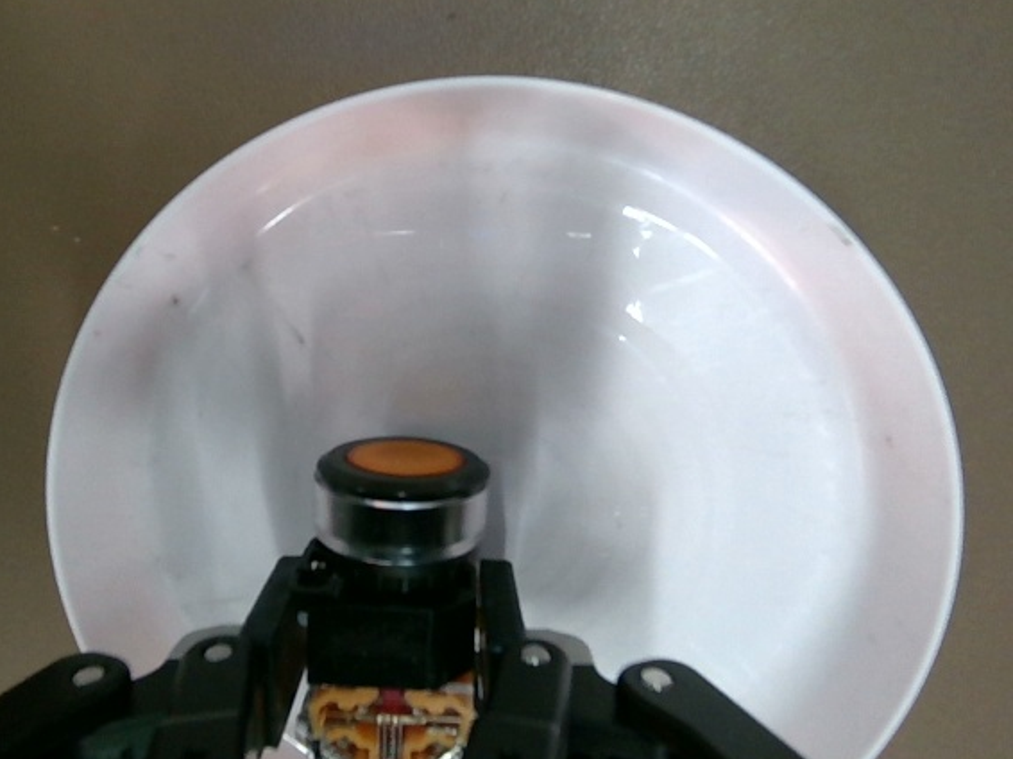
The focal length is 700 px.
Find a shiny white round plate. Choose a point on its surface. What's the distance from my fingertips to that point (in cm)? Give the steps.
Where the fingertips would meet: at (399, 602), depth ~ 16.4 cm
Shiny white round plate: at (550, 276), depth ~ 14.3 cm
Ahead = object depth - fingertip depth = 14.3 - 16.4 = -2.1 cm
Right of the fingertips ~ 3.3 cm
Down from the fingertips ~ -7.5 cm
Distance = sqrt(ahead**2 + right**2 + down**2) = sqrt((-2.1)**2 + 3.3**2 + (-7.5)**2) = 8.5 cm
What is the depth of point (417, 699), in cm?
13.4
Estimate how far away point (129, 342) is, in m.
0.144
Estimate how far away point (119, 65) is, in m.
0.144
